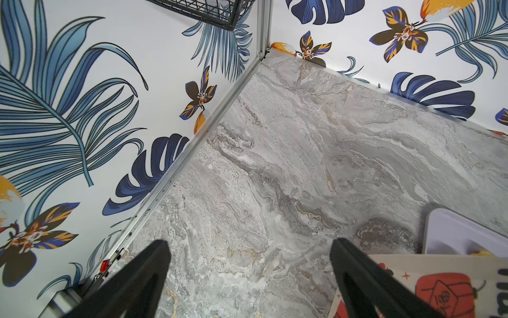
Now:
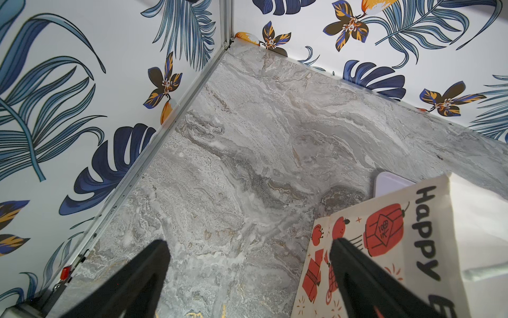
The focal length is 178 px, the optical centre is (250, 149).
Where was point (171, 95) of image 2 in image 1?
[205, 106]
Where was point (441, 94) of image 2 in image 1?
out of view
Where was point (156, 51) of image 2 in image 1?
[193, 66]
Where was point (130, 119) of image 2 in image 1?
[166, 130]
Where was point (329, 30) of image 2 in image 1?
[377, 39]
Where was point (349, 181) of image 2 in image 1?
[393, 214]
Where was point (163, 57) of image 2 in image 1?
[200, 71]
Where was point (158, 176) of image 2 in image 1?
[188, 186]
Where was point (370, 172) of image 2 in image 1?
[421, 207]
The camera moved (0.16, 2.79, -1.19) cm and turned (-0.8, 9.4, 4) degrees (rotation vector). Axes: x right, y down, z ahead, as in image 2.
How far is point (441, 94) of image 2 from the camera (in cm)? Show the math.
In image 1: out of view, so can't triangulate
Depth by eye ≈ 48.5 cm
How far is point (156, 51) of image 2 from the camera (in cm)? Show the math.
In image 1: (193, 66)
Lens distortion: small, but non-square pixels can throw off triangulation
Depth by eye ≈ 35.8 cm
